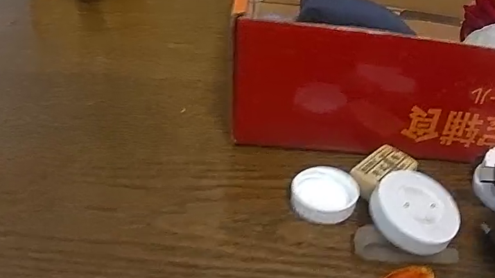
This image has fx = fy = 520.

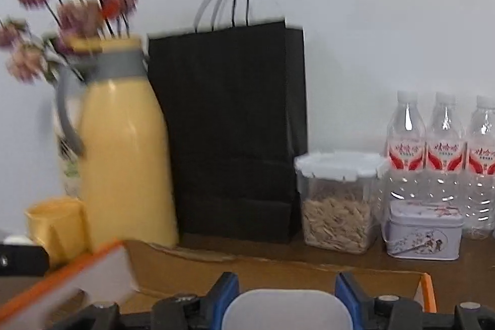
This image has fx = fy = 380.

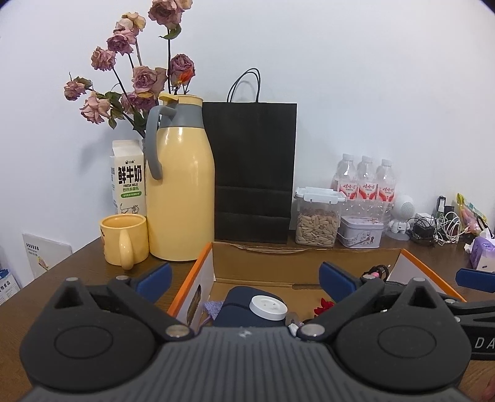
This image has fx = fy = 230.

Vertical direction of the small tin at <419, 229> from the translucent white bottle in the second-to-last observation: down
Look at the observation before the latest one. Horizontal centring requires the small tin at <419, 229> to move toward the left.
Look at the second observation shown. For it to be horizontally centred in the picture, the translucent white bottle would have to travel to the left.
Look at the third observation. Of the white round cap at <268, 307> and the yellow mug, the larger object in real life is the yellow mug.
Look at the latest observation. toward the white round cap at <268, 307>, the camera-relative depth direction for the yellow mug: closer
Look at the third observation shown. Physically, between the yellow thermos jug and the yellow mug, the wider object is the yellow thermos jug.
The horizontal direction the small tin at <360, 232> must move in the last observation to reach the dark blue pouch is left.
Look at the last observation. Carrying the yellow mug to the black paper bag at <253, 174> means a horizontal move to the right in the frame.
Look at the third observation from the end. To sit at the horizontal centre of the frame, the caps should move left.
